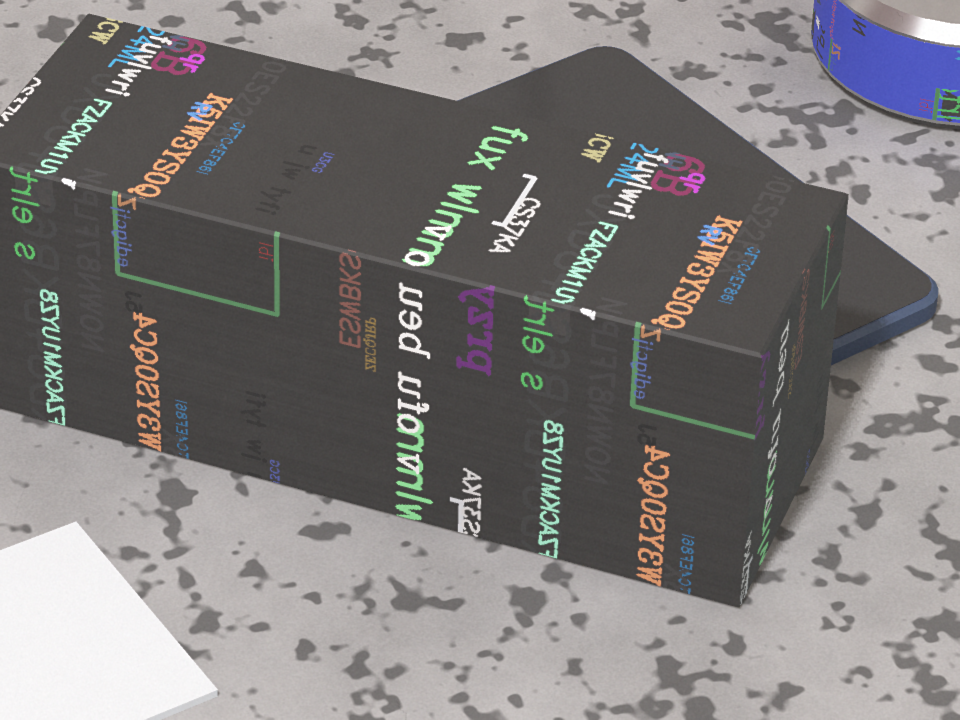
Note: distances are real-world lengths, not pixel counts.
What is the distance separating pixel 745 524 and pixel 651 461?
0.027 metres

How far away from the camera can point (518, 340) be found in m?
0.884

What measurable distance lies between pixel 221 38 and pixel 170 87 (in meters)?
0.161

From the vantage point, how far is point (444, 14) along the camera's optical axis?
1.111 m

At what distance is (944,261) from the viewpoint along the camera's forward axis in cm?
102.1

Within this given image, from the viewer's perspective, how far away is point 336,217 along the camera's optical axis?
0.897 m

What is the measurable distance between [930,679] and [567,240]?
0.135m

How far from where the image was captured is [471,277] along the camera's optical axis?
880 mm

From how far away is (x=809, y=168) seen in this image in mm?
1054

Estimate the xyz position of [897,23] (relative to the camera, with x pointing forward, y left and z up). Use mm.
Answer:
(1054, -117, 94)

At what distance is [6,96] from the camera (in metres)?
1.072

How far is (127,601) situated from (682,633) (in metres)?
0.133

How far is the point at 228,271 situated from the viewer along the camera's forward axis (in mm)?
904

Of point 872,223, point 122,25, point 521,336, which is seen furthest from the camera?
point 872,223

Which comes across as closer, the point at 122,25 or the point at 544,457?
the point at 544,457

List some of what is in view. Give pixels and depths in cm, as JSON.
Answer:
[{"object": "box", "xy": [417, 303], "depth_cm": 88.8}]

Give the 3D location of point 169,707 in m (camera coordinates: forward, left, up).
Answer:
(0.873, 0.072, -0.081)
